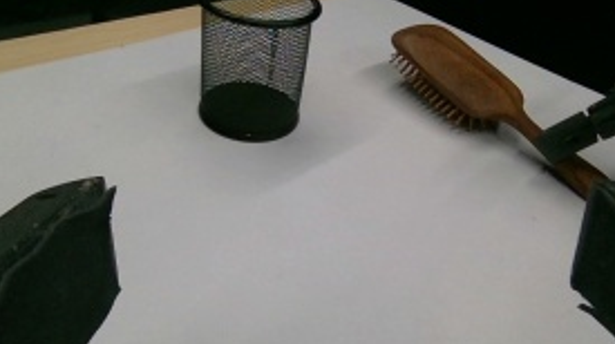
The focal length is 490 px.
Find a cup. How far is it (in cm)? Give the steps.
Position in the image: (256, 119)
Endpoints: (202, 59), (305, 59)
Apparent size = 305 - 202 = 103 px
True size ≈ 7.4 cm
Distance from the camera = focal length × true size / apparent size = 490 × 7.4 / 103 = 35.2 cm
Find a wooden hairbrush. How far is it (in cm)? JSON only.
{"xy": [468, 92], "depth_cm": 42.1}
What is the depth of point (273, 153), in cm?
37.4
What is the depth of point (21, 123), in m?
0.355
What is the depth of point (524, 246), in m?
0.339
